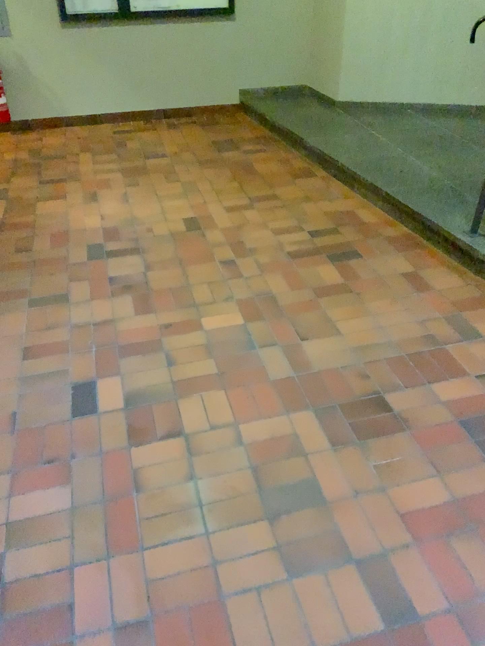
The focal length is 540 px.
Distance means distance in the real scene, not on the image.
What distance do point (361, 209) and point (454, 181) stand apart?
0.64 m

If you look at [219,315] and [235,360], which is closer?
[235,360]

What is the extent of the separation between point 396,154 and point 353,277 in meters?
1.59

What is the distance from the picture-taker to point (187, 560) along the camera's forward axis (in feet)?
5.26

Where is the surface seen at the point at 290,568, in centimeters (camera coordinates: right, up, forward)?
(14, -74, 158)

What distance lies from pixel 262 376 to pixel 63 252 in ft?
5.14

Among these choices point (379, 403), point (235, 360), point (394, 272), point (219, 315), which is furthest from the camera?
point (394, 272)

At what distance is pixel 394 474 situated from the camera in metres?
1.85

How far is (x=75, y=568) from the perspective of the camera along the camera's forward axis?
1.59m

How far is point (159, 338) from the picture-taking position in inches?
97.8

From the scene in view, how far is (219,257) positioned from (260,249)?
250 mm

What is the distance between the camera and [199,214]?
3.55 meters

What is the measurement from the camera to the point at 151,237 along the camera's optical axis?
3.29m

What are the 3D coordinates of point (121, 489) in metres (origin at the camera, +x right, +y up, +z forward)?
(-0.40, -0.58, 1.81)

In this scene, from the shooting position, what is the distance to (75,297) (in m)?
2.76

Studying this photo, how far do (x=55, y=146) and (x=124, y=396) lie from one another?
10.9ft

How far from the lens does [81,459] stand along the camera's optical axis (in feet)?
6.28

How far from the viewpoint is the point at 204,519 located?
1.72 metres

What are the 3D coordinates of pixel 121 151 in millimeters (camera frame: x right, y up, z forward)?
(-1024, 1403, 4574)

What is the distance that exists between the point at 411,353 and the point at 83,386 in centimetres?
142

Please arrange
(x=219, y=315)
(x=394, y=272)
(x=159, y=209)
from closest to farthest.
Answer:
(x=219, y=315), (x=394, y=272), (x=159, y=209)

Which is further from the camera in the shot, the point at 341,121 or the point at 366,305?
the point at 341,121

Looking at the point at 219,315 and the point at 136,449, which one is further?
the point at 219,315
